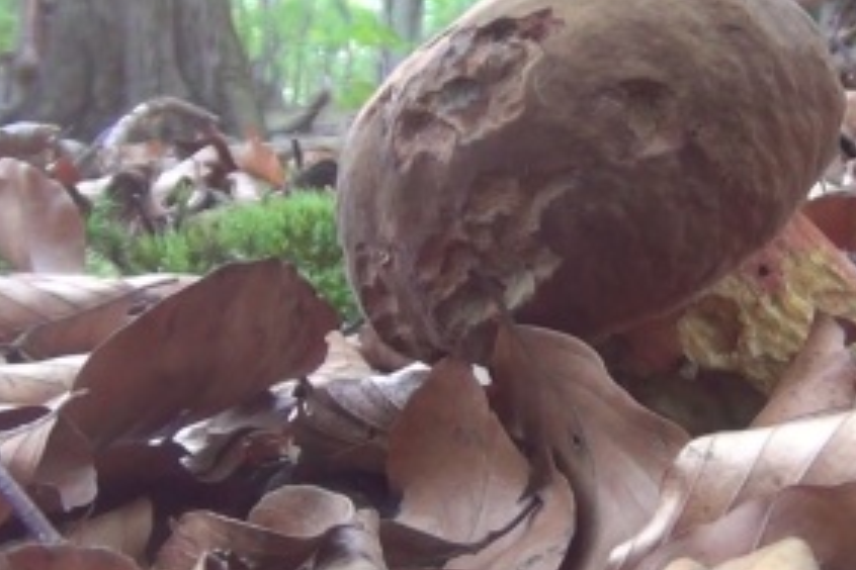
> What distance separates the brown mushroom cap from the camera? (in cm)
around 39.5 cm
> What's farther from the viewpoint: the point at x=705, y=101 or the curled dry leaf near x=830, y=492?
the point at x=705, y=101
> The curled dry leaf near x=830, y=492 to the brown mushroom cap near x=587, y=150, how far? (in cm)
around 9.7 cm
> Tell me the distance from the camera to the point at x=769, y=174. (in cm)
around 40.8 cm
